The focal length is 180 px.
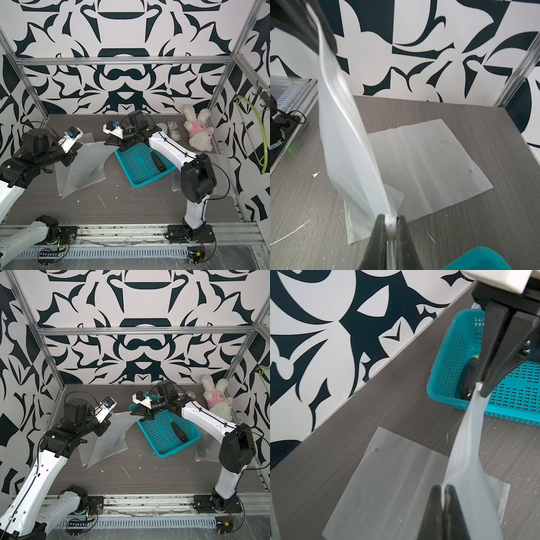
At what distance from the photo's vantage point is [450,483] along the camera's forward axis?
0.322ft

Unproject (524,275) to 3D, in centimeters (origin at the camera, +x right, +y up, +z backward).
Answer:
(7.1, 7.3, -9.0)

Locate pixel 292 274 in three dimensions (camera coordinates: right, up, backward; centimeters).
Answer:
(-23.5, 26.2, -42.0)

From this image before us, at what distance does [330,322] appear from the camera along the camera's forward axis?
0.504 meters

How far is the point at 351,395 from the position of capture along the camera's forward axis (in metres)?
0.655

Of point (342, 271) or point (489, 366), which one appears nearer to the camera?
point (489, 366)

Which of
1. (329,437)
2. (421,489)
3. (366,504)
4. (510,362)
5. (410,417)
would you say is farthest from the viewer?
(329,437)

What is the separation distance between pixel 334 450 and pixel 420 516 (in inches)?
11.80

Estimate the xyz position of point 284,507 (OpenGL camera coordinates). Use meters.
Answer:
(-0.293, -0.240, -0.528)

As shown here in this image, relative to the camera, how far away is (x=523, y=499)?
29.9cm

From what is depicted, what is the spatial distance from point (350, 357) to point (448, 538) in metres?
0.577

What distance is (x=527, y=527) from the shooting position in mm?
282

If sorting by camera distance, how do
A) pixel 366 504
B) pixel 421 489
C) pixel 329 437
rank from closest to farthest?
pixel 421 489 → pixel 366 504 → pixel 329 437

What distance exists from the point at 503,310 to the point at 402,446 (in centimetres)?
36.8

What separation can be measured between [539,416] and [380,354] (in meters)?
0.509

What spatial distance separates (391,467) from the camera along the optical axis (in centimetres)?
44.3

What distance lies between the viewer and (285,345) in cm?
48.7

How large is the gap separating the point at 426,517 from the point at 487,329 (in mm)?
164

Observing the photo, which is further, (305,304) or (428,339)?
(428,339)

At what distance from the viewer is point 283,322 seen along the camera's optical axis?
461 mm

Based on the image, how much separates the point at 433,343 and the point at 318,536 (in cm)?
56.0

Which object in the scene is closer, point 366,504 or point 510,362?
point 510,362

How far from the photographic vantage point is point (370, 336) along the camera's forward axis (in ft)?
1.890
